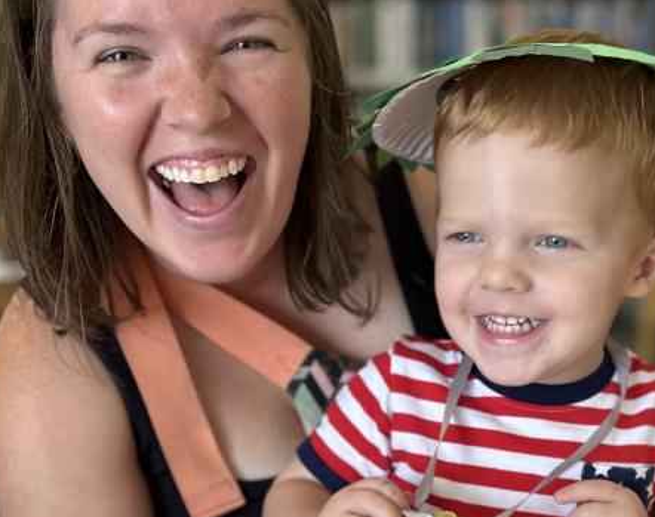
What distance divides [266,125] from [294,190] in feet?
0.30

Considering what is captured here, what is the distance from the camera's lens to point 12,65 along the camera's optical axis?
110cm

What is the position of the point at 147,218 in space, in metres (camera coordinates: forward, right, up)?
(1.07, -0.18, 0.04)

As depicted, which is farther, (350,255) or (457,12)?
(457,12)

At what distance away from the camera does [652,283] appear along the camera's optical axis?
3.34ft

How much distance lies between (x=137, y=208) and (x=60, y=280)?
0.41 feet

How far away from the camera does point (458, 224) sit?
3.11ft

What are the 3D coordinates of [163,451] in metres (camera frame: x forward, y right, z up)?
(1.12, -0.18, -0.21)

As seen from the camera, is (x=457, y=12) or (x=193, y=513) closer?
(x=193, y=513)

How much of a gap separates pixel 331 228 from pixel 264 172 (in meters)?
0.16

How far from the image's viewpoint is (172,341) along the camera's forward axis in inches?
44.7

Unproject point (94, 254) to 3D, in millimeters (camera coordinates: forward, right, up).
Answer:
(1148, -256, 5)

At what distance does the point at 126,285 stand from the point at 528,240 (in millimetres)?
463

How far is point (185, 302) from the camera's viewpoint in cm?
119

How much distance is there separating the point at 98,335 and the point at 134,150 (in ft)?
0.70

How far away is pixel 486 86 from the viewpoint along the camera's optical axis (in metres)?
0.96

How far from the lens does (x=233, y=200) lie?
3.52 ft

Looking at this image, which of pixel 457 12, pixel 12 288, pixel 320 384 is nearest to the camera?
pixel 320 384

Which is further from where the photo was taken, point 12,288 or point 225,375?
point 12,288

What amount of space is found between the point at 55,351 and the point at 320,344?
0.32 metres

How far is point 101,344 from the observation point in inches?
44.1

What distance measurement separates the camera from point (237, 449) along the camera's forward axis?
45.7 inches

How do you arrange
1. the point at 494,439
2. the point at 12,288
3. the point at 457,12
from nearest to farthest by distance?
the point at 494,439 < the point at 12,288 < the point at 457,12
